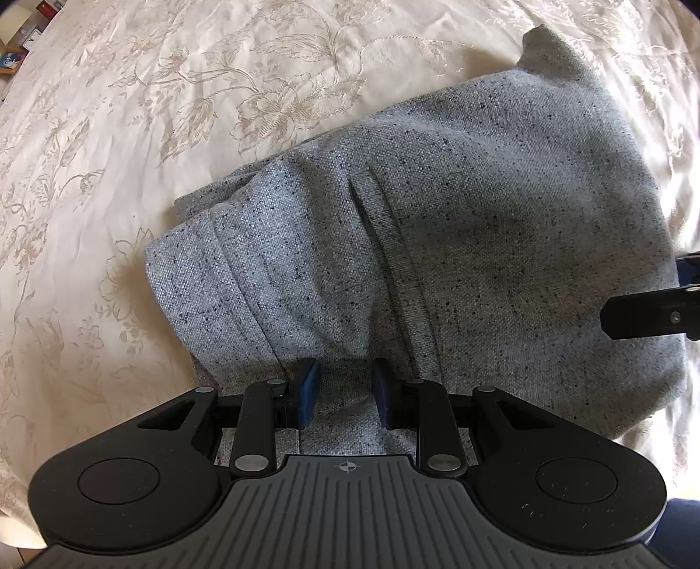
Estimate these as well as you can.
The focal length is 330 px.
Is it the case that the surface at (133, 64) is closer to the camera than the grey pants located at (438, 228)?
A: No B: Yes
A
How much distance separates the camera from the floral bedspread located at (110, 131)?
A: 121 mm B: 223 mm
B
Measure the floral bedspread located at (110, 131) to the grey pants located at (438, 228), straight line.
A: 146 mm B: 660 mm C: 69 mm D: 311 mm
D
How far is the surface at (451, 53) from me, looking through this camera?
A: 277 mm B: 177 mm
B
Under 70 mm from the camera, the surface at (569, 76)?
A: No B: Yes
A
Along the viewing direction, how far away is the surface at (277, 165)?
A: 82 mm B: 157 mm
B
